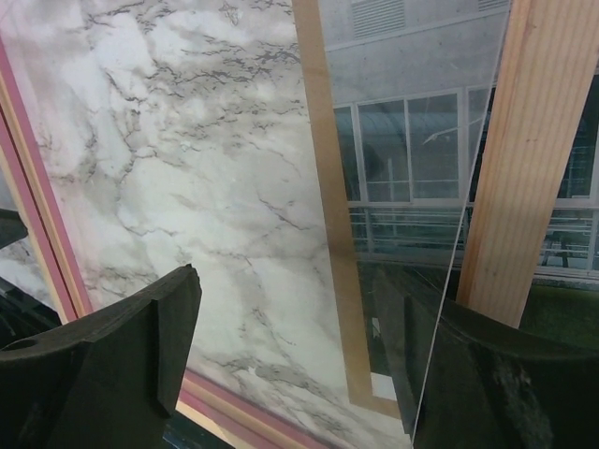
Which is at a greater distance from the camera, the point at (279, 253) or the point at (271, 423)?
1: the point at (279, 253)
2: the point at (271, 423)
Answer: 2
Depth estimate for the point at (91, 195), please.
1: 45.3 cm
2: 25.4 cm
3: 80.9 cm
Answer: 2
Report the depth difference of the point at (353, 183) with respect to the point at (538, 116).
1: 5.2 cm
2: 3.7 cm
Answer: 1
If I'm looking through this camera, how far away is the point at (534, 86)?
1: 12.8 cm
2: 6.4 cm
3: 4.6 cm
4: 9.1 cm
Answer: 4
Is the point at (207, 217) less than 10 cm out from the lens?
1: No
2: Yes
Answer: 1
Measure how far the point at (534, 86) and the point at (207, 217) are from each other.
1: 116.1 cm
2: 59.8 cm
3: 15.9 cm
4: 30.8 cm
Answer: 3
How far apart are the point at (271, 423) and the point at (353, 183) in real space, point to point?
1: 6.9 cm
2: 18.6 cm
3: 11.3 cm
Answer: 2
